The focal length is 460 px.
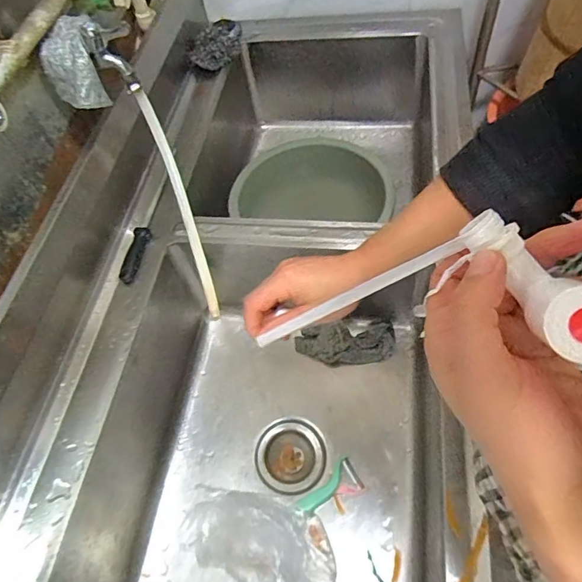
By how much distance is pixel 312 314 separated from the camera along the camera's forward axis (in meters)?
0.379

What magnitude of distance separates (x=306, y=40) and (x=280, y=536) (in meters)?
0.956

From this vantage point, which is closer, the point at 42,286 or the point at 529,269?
the point at 529,269

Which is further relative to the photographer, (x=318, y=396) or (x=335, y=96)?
(x=335, y=96)

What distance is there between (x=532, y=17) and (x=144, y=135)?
0.879 m

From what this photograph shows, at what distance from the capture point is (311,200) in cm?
102.4

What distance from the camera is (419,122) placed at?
1049 mm

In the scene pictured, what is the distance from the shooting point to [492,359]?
20.6cm

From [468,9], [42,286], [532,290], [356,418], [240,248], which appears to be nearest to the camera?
[532,290]

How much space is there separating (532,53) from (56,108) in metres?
0.919

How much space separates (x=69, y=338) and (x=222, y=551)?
376 mm

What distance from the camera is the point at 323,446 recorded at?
79.5 centimetres

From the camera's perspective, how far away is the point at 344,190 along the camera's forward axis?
40.58 inches

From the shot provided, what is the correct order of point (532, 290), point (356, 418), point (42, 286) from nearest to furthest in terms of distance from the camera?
point (532, 290) → point (42, 286) → point (356, 418)

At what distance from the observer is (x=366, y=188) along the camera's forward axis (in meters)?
1.036

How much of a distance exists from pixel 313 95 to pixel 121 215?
0.628 metres

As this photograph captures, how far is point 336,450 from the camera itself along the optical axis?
0.788 m

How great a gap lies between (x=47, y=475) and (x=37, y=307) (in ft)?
0.654

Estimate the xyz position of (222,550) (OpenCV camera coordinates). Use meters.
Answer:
(-0.098, 0.371, 0.694)

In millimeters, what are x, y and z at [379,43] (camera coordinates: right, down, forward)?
(192, -538, 972)

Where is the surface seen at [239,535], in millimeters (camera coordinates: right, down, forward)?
(-74, 351, 694)

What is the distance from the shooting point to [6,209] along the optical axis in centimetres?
59.7
